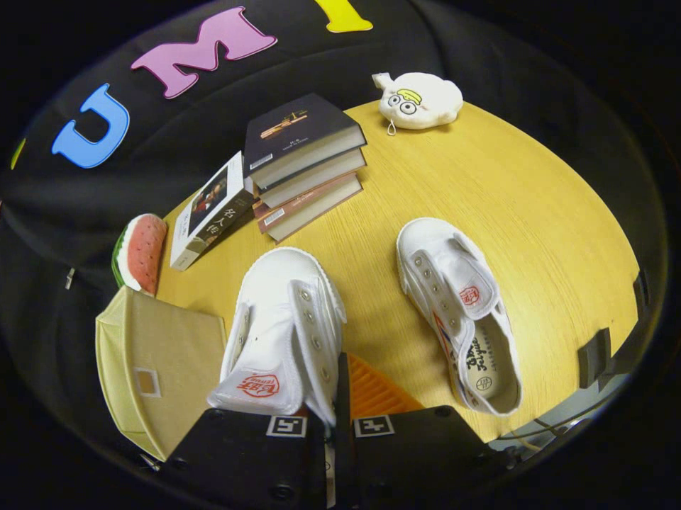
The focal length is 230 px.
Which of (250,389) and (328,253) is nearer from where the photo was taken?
(250,389)

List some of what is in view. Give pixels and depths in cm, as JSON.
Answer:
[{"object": "yellow wooden desk", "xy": [523, 206], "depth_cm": 24.6}, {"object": "white plush toy", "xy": [420, 100], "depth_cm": 31.0}, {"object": "pale yellow storage box", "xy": [161, 367], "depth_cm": 16.7}, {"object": "watermelon-slice toy", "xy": [141, 251], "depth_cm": 41.7}]

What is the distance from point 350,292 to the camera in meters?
0.28

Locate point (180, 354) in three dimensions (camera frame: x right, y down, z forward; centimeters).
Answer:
(-19.2, 13.6, 20.6)

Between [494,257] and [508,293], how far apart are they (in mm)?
53

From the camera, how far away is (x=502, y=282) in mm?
219

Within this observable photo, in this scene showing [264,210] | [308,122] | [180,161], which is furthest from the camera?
[180,161]

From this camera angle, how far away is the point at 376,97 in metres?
0.57

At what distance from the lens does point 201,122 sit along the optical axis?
1.529 feet

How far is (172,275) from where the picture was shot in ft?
1.45

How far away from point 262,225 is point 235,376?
278mm

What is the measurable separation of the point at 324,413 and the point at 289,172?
30.4cm

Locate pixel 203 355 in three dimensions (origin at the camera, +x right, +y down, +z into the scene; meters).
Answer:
(-0.181, 0.152, 0.243)

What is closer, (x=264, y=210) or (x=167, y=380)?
(x=167, y=380)

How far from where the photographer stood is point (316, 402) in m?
0.08

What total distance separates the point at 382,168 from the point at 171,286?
1.725ft

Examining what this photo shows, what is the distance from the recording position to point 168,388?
158 millimetres

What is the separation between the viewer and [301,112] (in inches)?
13.27
